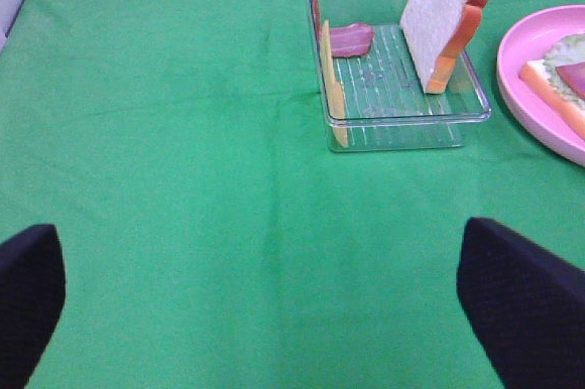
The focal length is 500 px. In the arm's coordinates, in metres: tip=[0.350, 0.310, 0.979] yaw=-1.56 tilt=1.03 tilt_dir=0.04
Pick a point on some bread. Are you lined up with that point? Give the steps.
Bread: pixel (442, 11)
Where the gripper would land if lowered straight down: below the picture
Offset right in the picture: about 0.158 m
Offset up in the picture: about 0.305 m
Picture right, in the arm's axes = (cos(yaw), sin(yaw)) = (cos(-1.56), sin(-1.56)) = (0.011, -1.000)
Picture up, in the arm's axes = (-sin(yaw), cos(yaw)) = (1.000, 0.011)
Move = offset right * picture right + offset up * picture up = 0.158 * (0.011, -1.000) + 0.305 * (1.000, 0.011) = (0.307, -0.155) m
Target = tip + move = (0.350, 0.310) + (0.307, -0.155) = (0.657, 0.155) m
Length of the move = sqrt(0.307^2 + (-0.155)^2) = 0.344 m
Lined up (within 0.02 m)? 0.344 >= 0.02, so no
